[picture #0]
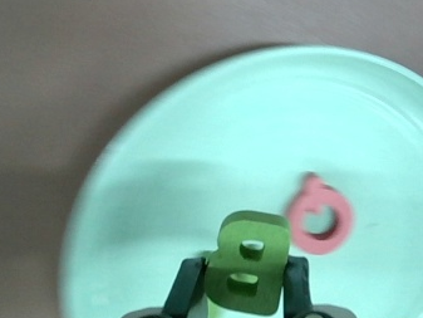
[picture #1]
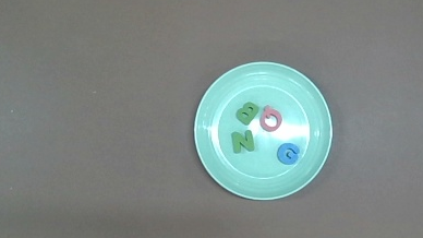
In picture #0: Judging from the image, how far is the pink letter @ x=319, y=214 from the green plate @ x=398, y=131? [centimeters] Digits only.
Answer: 5.4
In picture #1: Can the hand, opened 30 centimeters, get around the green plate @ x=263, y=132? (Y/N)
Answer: Y.
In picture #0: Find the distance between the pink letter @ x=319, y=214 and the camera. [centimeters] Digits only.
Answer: 23.0
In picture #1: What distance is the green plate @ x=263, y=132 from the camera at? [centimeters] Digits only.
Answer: 62.7
